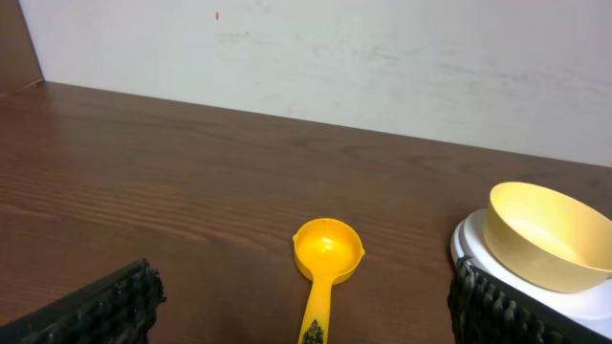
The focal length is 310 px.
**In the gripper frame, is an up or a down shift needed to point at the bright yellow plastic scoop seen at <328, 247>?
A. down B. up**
A.

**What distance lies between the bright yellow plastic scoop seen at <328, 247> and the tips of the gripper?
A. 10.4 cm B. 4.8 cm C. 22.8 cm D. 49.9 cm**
C.

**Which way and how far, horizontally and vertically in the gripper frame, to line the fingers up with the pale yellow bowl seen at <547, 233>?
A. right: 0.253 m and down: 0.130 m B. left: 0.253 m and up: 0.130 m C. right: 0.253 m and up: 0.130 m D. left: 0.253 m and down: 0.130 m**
A.

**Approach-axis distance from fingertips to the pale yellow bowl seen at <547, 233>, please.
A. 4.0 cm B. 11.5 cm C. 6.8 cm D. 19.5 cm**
D.

